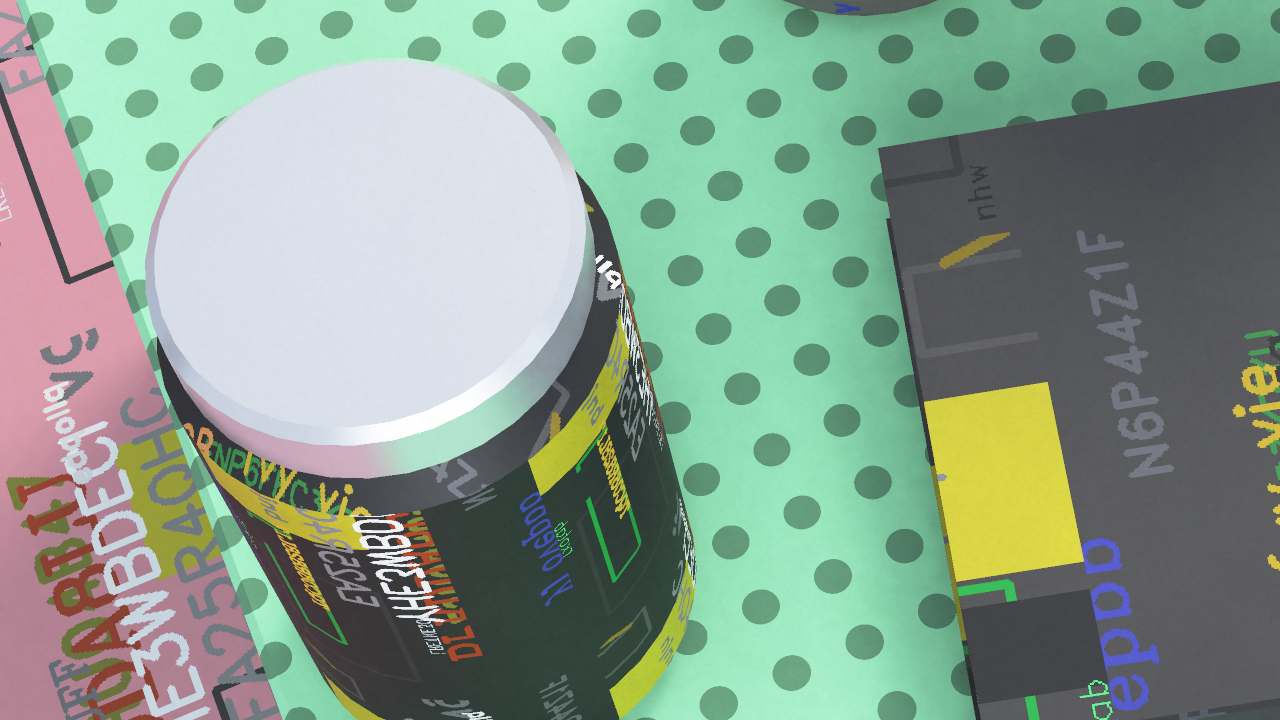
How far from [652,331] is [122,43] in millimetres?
137

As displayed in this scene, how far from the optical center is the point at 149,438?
1.478 m

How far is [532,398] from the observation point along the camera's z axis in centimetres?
47.6

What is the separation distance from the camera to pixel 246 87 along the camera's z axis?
0.658 metres

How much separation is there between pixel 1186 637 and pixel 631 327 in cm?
11.6

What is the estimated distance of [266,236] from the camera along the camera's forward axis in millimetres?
483

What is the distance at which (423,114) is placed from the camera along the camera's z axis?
490 mm

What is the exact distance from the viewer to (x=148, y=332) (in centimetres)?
63.3

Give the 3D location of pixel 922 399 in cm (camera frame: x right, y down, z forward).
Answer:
(5.4, 0.8, 60.2)

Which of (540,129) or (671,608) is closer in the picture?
(540,129)

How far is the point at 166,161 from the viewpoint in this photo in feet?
2.138

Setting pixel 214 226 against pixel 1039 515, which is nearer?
pixel 214 226

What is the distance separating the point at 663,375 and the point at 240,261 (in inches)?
5.83

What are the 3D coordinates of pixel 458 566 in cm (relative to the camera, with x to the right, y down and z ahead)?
(-2.9, 3.3, 49.9)

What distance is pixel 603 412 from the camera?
0.495 meters

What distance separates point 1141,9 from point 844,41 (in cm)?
6.0
